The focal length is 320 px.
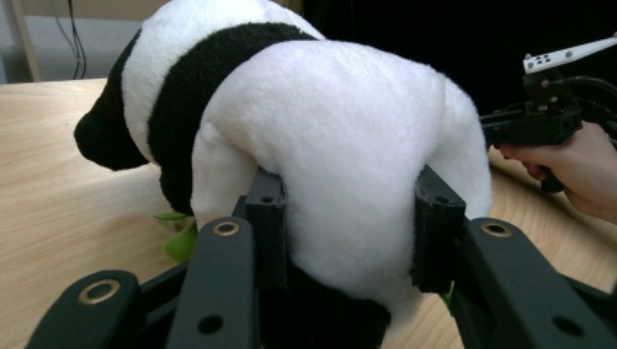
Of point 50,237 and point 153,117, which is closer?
point 153,117

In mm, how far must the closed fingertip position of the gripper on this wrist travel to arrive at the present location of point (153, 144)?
63

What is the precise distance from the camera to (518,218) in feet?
1.13

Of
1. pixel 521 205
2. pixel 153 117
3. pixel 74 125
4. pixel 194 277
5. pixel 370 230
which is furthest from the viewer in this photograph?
pixel 521 205

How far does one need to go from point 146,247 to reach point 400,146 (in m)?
0.18

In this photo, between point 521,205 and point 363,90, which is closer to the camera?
point 363,90

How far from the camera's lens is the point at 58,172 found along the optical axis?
22.7 cm

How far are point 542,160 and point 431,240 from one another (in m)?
0.37

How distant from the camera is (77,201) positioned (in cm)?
21.3

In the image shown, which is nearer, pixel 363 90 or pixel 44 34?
pixel 363 90

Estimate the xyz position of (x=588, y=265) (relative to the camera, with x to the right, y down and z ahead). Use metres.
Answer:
(0.280, 0.091, 0.314)

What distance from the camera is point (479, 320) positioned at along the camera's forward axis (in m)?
0.06

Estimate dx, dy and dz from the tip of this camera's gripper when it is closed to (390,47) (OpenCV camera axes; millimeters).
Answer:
(326, -510, 1162)

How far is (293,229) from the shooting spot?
0.277 feet

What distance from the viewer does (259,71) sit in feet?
0.28

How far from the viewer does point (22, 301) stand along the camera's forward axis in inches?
6.29

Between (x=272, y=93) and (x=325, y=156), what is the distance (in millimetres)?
22

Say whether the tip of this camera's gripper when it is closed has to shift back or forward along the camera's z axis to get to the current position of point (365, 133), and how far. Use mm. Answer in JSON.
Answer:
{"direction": "back", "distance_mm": 27}

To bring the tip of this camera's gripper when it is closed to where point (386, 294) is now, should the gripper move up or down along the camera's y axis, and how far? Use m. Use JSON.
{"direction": "down", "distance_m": 0.037}

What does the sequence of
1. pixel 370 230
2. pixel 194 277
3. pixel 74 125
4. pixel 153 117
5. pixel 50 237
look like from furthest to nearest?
pixel 74 125, pixel 50 237, pixel 153 117, pixel 370 230, pixel 194 277

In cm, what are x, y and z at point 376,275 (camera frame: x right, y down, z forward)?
(1.8, 2.7, 8.3)

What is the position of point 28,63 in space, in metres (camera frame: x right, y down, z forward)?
(-1.083, -0.432, 1.212)

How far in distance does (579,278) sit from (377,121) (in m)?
0.34

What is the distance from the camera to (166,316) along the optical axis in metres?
0.07

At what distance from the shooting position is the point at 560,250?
319mm

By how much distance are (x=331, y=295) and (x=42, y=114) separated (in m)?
0.31
